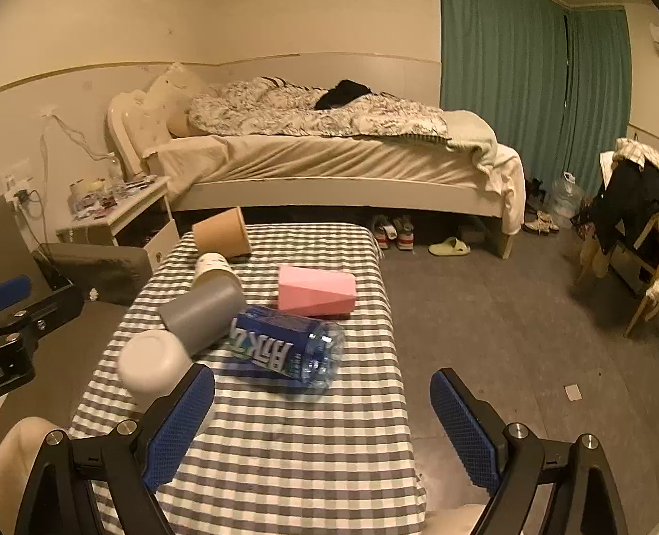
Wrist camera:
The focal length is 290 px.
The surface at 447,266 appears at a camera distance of 1382 mm.
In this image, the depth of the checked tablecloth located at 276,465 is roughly 217 mm.
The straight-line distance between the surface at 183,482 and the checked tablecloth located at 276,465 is 96 mm.
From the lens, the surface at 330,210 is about 1603 mm away.
